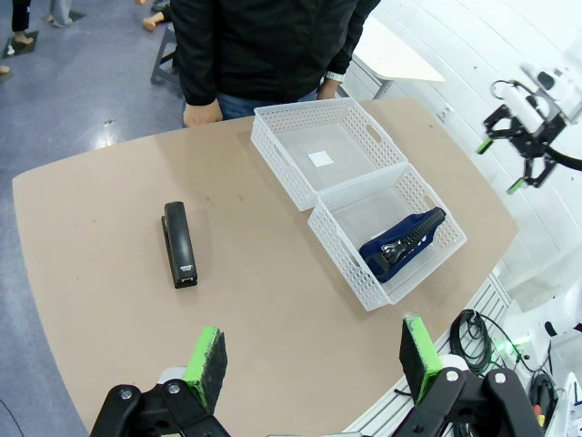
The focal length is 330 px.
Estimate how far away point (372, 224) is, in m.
0.65
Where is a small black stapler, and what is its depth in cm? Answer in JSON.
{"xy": [175, 223], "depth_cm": 42.8}
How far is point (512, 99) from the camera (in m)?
0.34
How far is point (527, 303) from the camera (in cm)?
185.5
